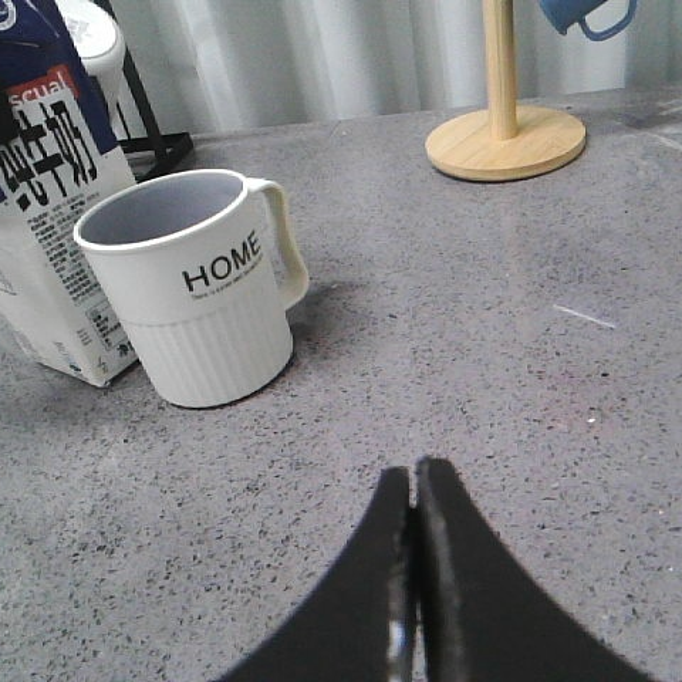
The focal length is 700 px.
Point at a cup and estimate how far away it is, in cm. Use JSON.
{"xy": [174, 245], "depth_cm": 30.2}
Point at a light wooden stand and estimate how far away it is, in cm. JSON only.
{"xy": [509, 141], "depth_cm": 55.4}
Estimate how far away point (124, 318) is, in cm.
33.0
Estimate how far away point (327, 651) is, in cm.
6.6
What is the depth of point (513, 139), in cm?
55.5
